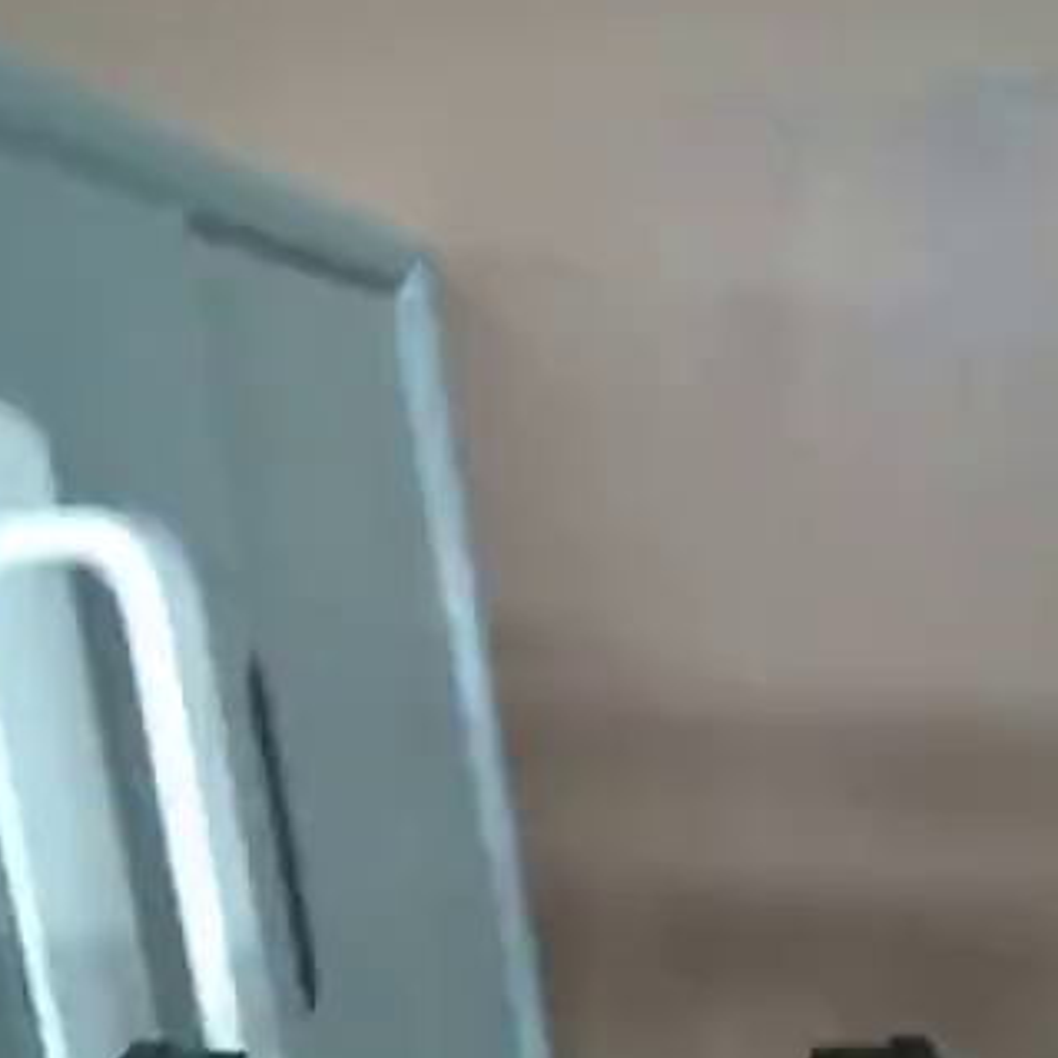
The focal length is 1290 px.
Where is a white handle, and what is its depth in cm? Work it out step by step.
Position in the image: (14, 542)
Opposite edges: (16, 919), (247, 871)
Size in pixels = √((247 − 16)² + (919 − 871)²) = 236 px
Physical size ≈ 4.0 cm
Depth = focal length × physical size ÷ size in pixels = 1290 × 4.0 ÷ 236 = 21.9 cm
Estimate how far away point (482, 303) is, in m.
0.459
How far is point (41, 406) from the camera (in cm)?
24.7
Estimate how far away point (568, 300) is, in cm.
45.3
